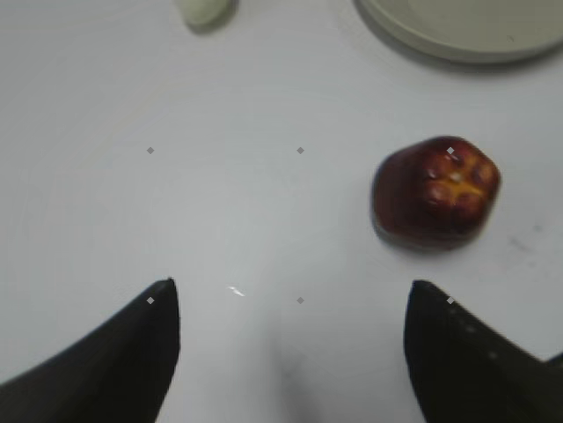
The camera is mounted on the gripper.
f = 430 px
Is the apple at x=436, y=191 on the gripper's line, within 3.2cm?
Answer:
No.
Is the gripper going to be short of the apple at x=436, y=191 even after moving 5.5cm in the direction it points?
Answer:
Yes.
